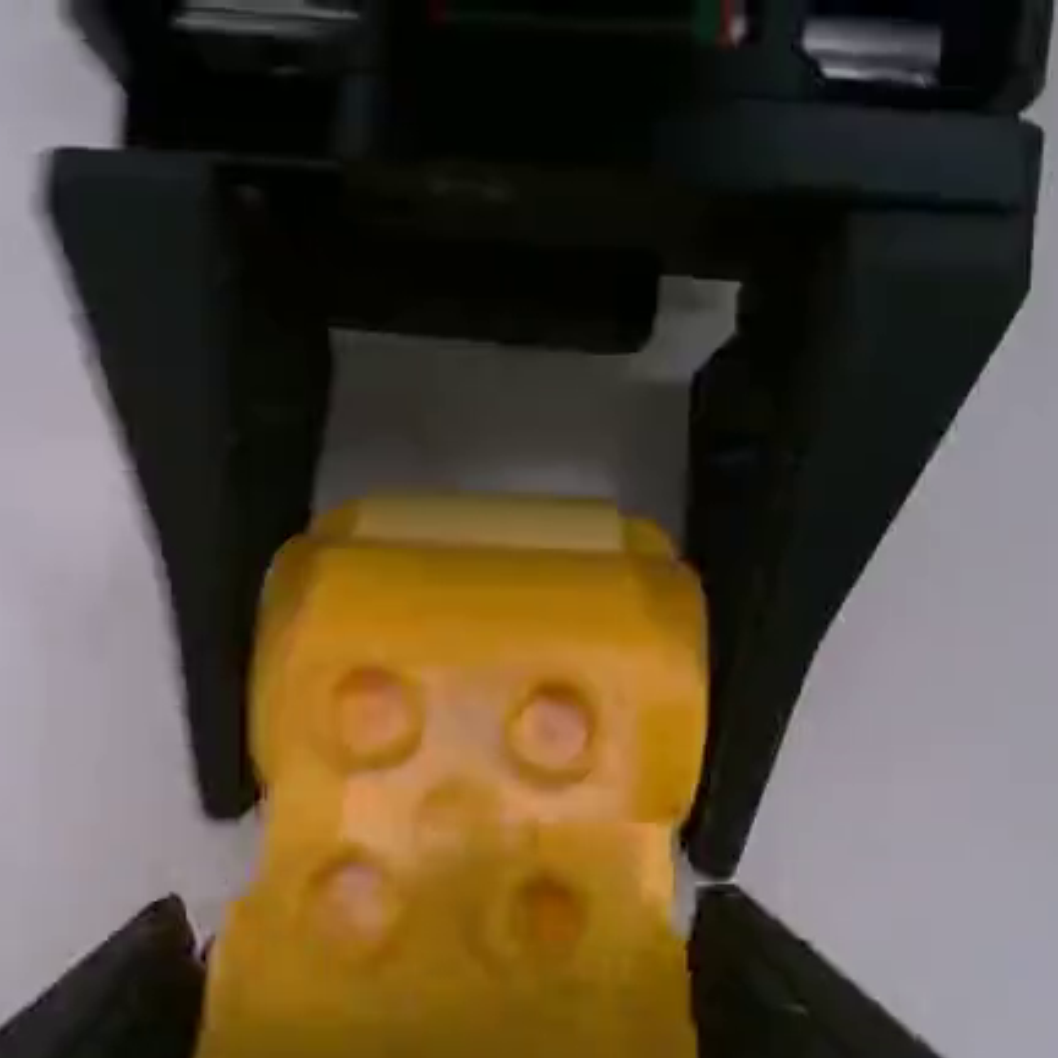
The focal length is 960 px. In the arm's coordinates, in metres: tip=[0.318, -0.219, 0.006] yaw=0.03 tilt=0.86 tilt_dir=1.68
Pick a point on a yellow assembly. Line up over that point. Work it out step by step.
Yellow assembly: pixel (459, 848)
Spot straight below the gripper: (448, 944)
Error right in the image ≈ 0.001 m
Error up in the image ≈ 0.010 m
Image right, in the arm's axes = (cos(yaw), sin(yaw)) = (cos(0.03), sin(0.03)) = (1.000, 0.030)
Image up, in the arm's axes = (-sin(yaw), cos(yaw)) = (-0.030, 1.000)
Move = error right × image right + error up × image up = 0.001 × (1.000, 0.030) + 0.010 × (-0.030, 1.000) = (0.001, 0.010) m
Goal = tip + move = (0.318, -0.219) + (0.001, 0.010) = (0.319, -0.209) m
Distance to move = √(0.001² + 0.010²) = 0.010 m
Lined up already (within 0.02 m)? 0.010 < 0.02, so yes
